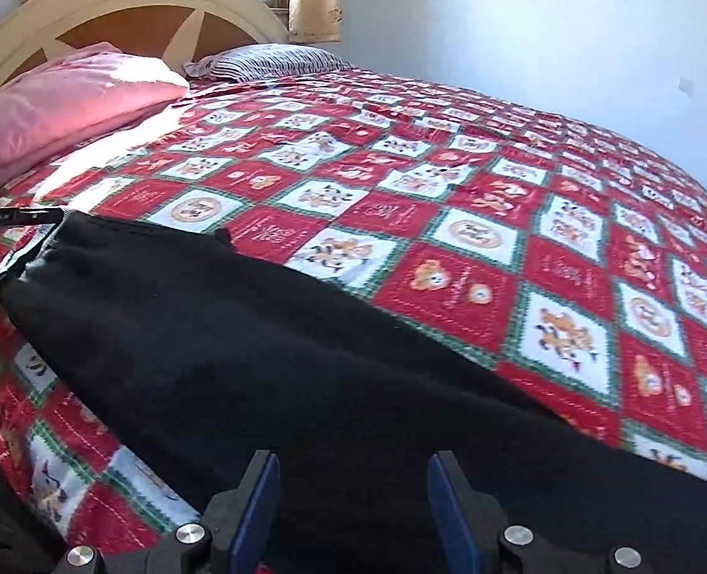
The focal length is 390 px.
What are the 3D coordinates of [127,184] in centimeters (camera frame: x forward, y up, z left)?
(44.0, 14.9, 29.5)

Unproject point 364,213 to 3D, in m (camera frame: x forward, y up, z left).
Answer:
(0.390, 0.075, -0.011)

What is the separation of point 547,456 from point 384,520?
0.259 feet

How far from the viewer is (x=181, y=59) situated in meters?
1.221

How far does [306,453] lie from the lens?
16.7 centimetres

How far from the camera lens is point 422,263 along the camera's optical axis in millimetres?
312

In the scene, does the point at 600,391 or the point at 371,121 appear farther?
the point at 371,121

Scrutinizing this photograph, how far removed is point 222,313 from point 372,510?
15.7 cm

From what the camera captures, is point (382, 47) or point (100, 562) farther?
point (382, 47)

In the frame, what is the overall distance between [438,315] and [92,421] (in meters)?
0.247

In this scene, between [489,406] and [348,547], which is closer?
[348,547]

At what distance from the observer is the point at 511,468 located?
5.69 inches

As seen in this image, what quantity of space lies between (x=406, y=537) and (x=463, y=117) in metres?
0.882

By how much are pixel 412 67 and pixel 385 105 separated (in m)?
1.639

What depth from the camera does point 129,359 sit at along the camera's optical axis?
8.47 inches

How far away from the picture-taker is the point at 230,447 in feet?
0.564

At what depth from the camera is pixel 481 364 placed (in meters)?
0.230

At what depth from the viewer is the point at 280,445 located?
0.562ft

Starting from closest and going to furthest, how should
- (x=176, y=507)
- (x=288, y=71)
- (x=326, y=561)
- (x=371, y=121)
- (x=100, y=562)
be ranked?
(x=100, y=562) < (x=326, y=561) < (x=176, y=507) < (x=371, y=121) < (x=288, y=71)

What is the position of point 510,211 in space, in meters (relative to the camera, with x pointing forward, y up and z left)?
(0.422, 0.094, -0.181)

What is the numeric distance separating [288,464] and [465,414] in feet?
0.288

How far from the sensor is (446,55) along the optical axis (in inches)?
78.95

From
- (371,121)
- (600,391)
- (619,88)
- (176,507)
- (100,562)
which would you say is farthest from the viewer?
(619,88)
